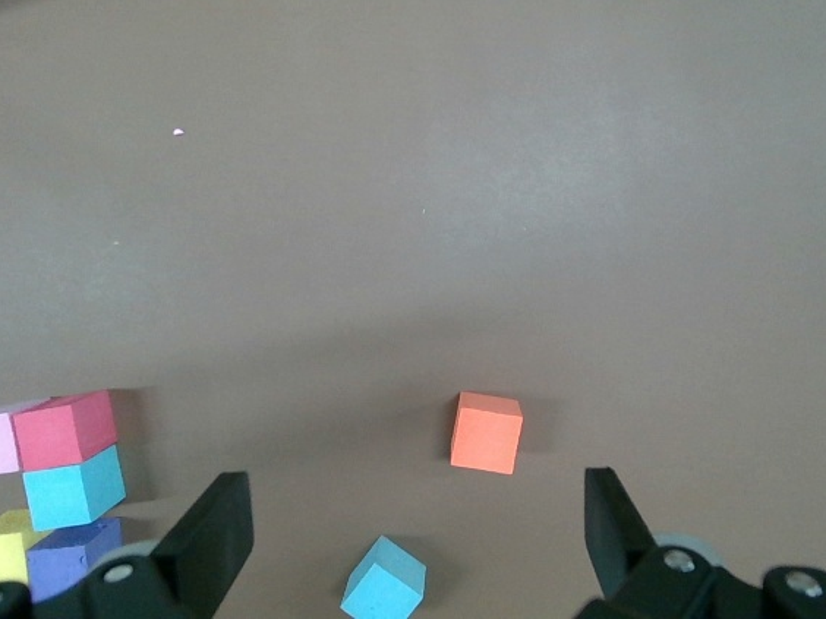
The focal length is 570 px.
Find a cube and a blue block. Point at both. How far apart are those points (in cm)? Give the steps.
Cube: at (488, 425), depth ≈ 55.1 cm
Blue block: at (71, 495), depth ≈ 55.5 cm
Gap across the image ≈ 41.8 cm
Depth gap = 55.5 − 55.1 = 0.4 cm
Distance = √(gap across the image² + depth gap²) = √(41.8² + 0.4²) = 41.8 cm
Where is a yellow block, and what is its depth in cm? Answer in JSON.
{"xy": [12, 546], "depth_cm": 56.7}
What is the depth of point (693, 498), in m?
0.611
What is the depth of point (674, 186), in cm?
59.3
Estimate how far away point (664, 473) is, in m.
0.610
